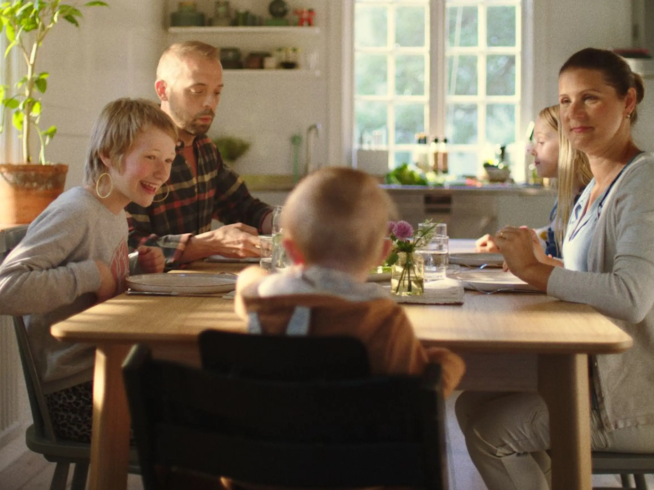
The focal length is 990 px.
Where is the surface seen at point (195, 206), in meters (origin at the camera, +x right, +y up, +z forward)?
(-0.40, 0.12, 3.04)

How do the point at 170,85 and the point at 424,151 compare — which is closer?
the point at 170,85

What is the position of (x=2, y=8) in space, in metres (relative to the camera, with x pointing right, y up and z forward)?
(-1.02, 0.74, 3.11)

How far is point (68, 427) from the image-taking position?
6.73 ft

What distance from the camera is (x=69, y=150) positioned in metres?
4.30

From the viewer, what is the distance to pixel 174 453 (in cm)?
130

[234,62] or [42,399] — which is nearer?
[42,399]

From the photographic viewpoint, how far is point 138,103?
2269mm

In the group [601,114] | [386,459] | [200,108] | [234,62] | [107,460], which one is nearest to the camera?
[386,459]

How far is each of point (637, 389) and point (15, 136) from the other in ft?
8.87

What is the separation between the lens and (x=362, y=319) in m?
1.33

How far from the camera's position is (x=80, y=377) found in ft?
6.86

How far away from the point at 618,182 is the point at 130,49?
346cm

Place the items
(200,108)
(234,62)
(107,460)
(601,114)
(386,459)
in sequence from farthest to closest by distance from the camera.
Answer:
(234,62)
(200,108)
(601,114)
(107,460)
(386,459)

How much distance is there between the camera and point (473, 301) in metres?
1.94

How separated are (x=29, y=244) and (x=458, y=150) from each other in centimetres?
421

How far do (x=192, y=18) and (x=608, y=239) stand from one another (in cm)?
407

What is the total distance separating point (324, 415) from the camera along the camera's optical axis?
1.19 m

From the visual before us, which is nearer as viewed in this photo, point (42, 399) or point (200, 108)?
point (42, 399)

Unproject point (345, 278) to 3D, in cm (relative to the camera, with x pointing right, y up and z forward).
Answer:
(3, -5, 138)

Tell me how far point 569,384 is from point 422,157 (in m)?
4.27

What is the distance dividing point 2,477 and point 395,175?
3.02 metres

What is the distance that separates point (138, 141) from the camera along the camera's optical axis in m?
2.21
